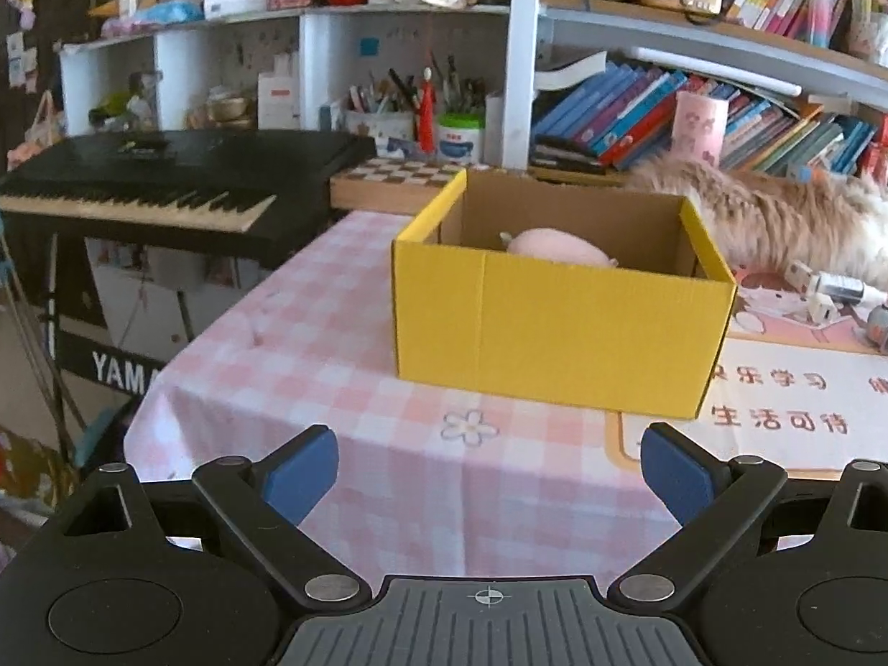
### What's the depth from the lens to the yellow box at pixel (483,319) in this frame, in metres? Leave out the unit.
0.37

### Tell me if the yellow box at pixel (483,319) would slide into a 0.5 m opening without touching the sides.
Yes

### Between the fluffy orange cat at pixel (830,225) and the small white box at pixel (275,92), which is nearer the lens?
fluffy orange cat

